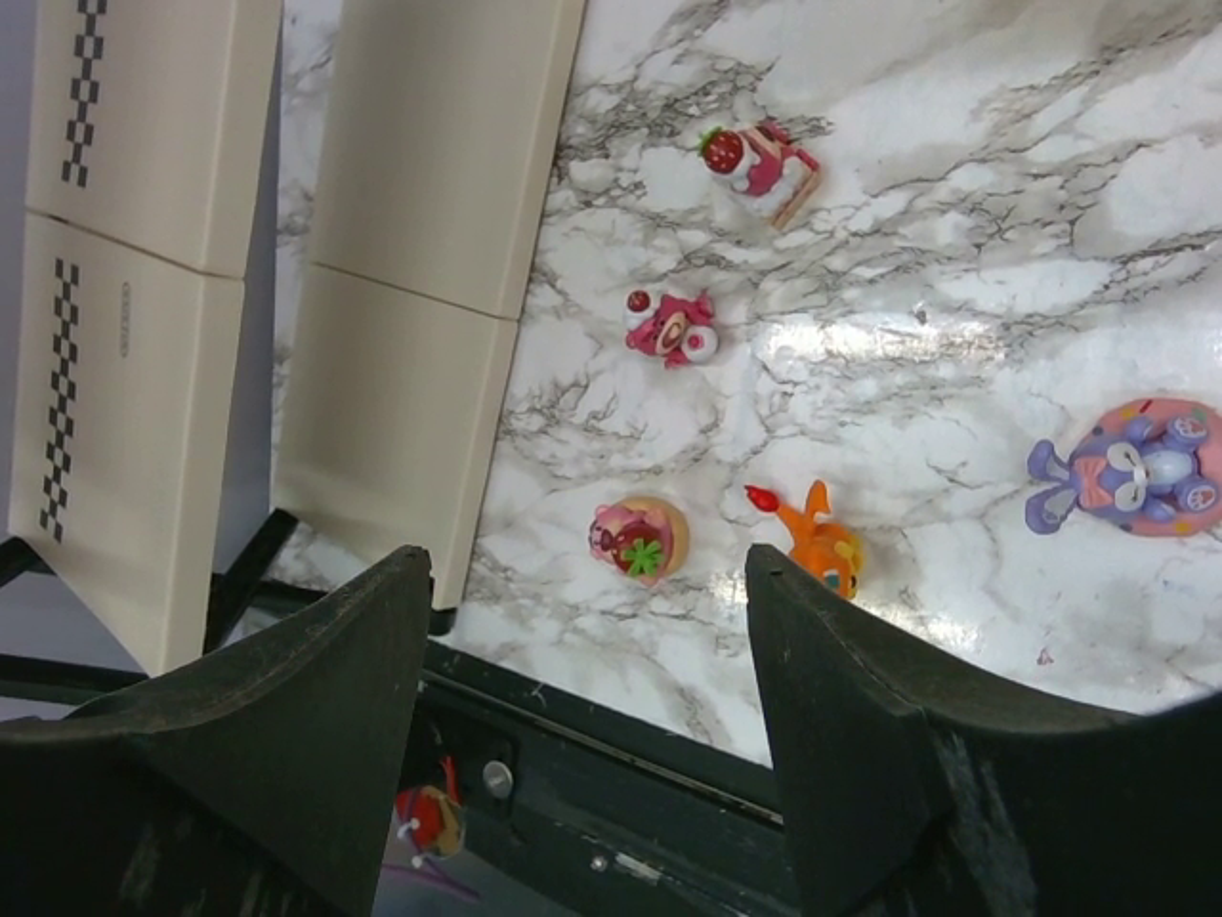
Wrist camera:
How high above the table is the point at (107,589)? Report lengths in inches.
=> 9 in
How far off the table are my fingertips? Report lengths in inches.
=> 12 in
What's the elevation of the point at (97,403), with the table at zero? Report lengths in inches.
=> 9 in
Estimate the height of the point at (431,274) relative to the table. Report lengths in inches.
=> 1 in
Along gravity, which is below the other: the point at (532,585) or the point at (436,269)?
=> the point at (532,585)
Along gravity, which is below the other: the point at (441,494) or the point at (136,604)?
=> the point at (441,494)
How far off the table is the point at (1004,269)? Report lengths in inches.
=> 0 in
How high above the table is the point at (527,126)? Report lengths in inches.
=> 1 in
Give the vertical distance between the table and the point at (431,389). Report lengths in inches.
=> 1 in
